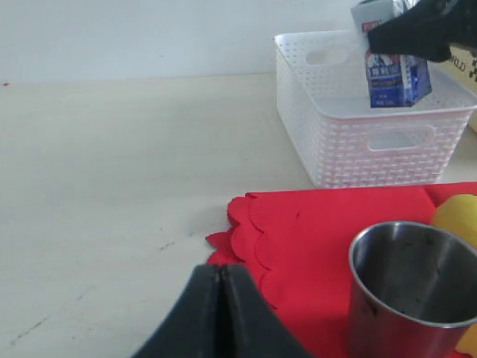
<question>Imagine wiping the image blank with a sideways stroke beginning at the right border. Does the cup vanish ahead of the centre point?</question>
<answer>yes</answer>
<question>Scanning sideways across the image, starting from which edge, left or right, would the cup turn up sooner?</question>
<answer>right</answer>
